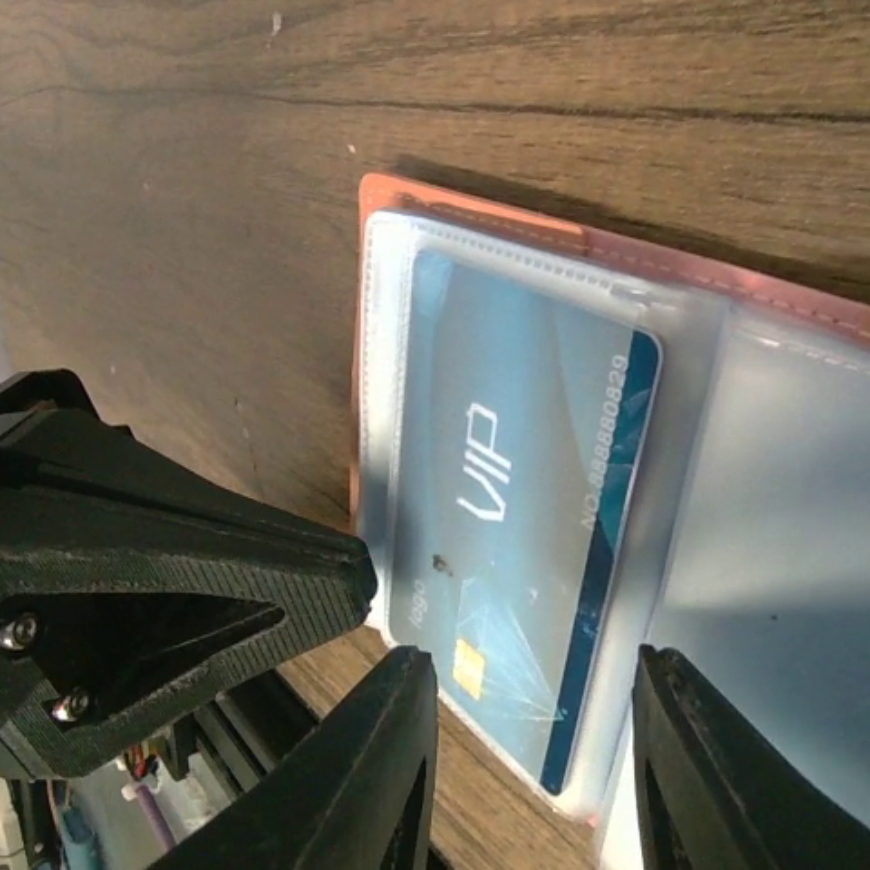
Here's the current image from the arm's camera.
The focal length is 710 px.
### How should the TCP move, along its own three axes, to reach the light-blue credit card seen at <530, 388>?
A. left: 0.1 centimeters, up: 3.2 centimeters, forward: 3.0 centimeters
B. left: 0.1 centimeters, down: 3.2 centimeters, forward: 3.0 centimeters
A. left: 0.1 centimeters, up: 3.2 centimeters, forward: 3.0 centimeters

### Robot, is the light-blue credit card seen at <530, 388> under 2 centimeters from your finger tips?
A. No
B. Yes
A. No

